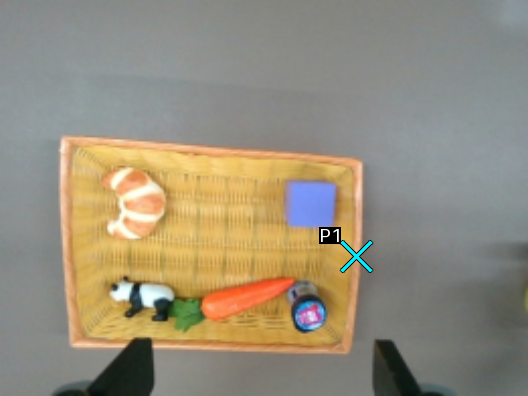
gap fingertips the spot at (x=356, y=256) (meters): 0.379
